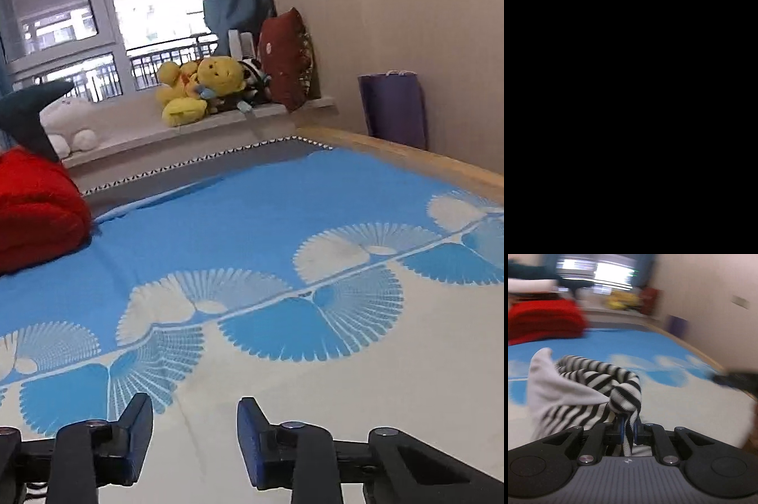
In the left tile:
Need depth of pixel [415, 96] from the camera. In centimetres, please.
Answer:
132.1 centimetres.
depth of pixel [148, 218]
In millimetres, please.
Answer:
1004 millimetres.
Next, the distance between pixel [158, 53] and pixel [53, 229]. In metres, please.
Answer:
1.595 metres.
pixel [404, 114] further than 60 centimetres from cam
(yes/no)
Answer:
Yes.
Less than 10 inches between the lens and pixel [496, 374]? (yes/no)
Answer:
No.
